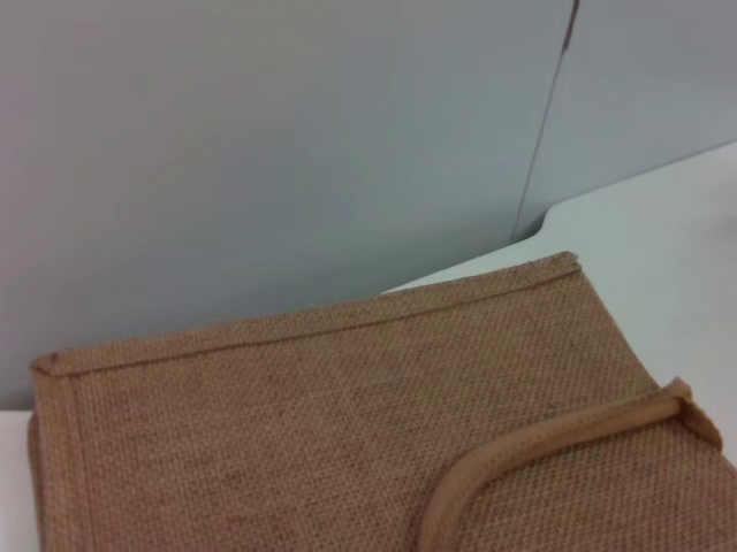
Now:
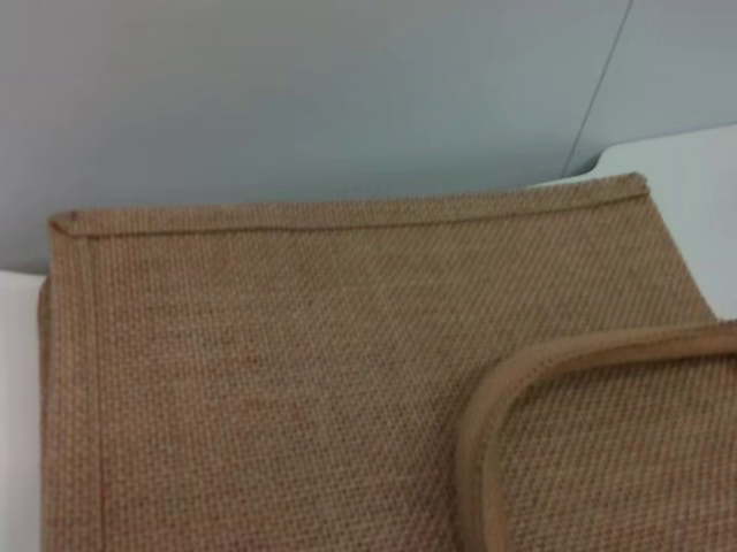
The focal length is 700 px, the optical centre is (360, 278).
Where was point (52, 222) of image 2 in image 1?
[35, 366]
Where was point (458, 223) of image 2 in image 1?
[411, 317]
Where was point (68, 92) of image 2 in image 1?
[41, 241]
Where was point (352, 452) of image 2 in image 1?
out of view
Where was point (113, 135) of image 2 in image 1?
[85, 271]
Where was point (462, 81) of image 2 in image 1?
[404, 177]
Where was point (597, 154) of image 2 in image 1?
[541, 215]
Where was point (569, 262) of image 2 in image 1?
[515, 343]
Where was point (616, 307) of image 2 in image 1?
[561, 382]
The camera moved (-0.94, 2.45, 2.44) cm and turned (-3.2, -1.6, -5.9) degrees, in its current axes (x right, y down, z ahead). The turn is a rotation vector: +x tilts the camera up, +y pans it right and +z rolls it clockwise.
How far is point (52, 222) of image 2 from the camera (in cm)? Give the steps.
Same point in image 1: (35, 366)
Lens distortion: small
Without the rotation = (35, 366) rotated by (3.2, 1.6, 5.9) degrees = (55, 294)
Shift in y = 294 − 222 = 72 px
Pixels from centre = 294 − 278 = 16 px
Depth = (focal length × move down − pixels from centre × move ahead) / shift = (700 × 2.45 − 16 × 2.44) / 72 = (1715 − 39.04) / 72 = 1675.96 / 72 = 23.3 cm
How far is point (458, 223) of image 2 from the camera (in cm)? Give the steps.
Same point in image 1: (411, 317)
Lens distortion: small
Without the rotation = (411, 317) rotated by (3.2, 1.6, 5.9) degrees = (428, 284)
Shift in y = 284 − 223 = 61 px
Pixels from centre = 284 − 278 = 6 px
Depth = (focal length × move down − pixels from centre × move ahead) / shift = (700 × 2.45 − 6 × 2.44) / 61 = (1715 − 14.64) / 61 = 1700.36 / 61 = 27.9 cm
